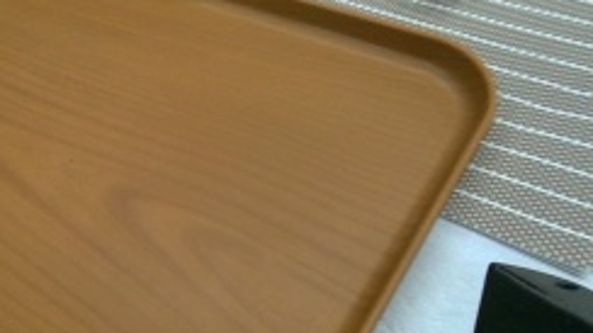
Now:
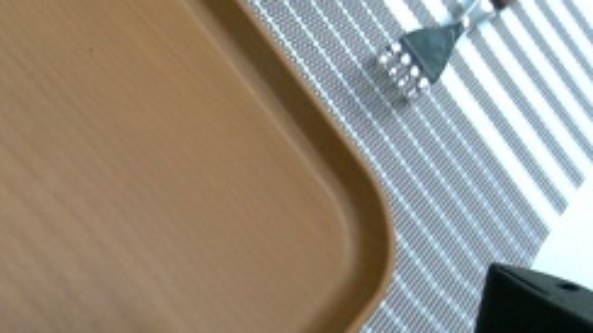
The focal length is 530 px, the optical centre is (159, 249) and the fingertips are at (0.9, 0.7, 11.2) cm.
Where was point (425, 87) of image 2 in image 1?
out of view
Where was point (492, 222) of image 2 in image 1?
out of view
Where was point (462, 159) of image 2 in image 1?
out of view
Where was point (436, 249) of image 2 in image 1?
[552, 62]
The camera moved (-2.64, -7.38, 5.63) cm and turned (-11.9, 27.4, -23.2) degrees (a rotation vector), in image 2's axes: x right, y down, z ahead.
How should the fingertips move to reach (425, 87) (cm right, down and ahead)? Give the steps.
Same point in image 1: out of view, so can't triangulate
Estimated depth ≈ 21.6 cm
Right of the camera = (x − centre x) × depth ÷ focal length = (425 − 159) × 21.6 ÷ 530 = 10.8 cm
Down from the camera = (y − centre y) × depth ÷ focal length = (87 − 249) × 21.6 ÷ 530 = -6.6 cm
From the fingertips = (right, down, depth) − fingertips = (10.8, -6.6, 21.6) − (0.9, 0.7, 11.2) = (9.9, -7.3, 10.4) cm
Between the fingers? no
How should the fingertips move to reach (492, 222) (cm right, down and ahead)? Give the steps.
Same point in image 1: out of view, so can't triangulate
Estimated depth ≈ 21.5 cm
Right of the camera = (x − centre x) × depth ÷ focal length = (492 − 159) × 21.5 ÷ 530 = 13.5 cm
Down from the camera = (y − centre y) × depth ÷ focal length = (222 − 249) × 21.5 ÷ 530 = -1.1 cm
From the fingertips = (right, down, depth) − fingertips = (13.5, -1.1, 21.5) − (0.9, 0.7, 11.2) = (12.6, -1.8, 10.3) cm
Between the fingers? no
